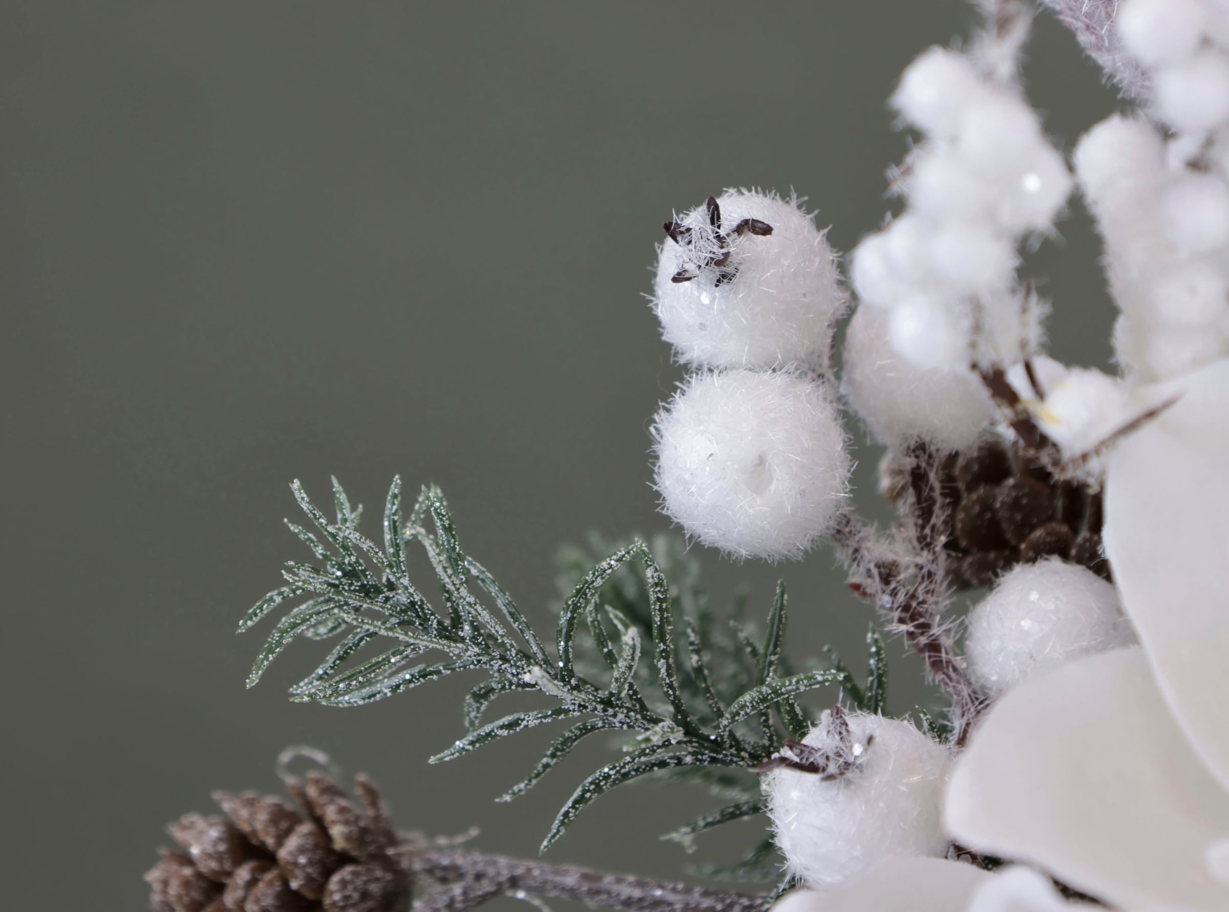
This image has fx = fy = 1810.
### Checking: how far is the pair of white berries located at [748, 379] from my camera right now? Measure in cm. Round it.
19

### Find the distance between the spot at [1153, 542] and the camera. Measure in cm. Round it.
17

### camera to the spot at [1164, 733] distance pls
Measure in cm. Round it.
17

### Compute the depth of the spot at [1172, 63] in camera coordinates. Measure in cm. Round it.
16

